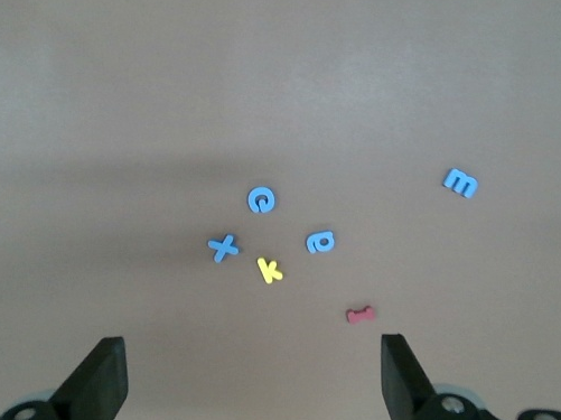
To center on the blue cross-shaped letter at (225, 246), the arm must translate left.
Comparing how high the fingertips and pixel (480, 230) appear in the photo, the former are lower.
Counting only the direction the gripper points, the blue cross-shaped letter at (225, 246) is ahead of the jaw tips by 35.9 cm.
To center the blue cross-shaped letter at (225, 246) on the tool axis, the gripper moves 5.6 cm left and 5.8 cm down.
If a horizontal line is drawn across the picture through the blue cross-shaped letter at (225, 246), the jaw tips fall below it.
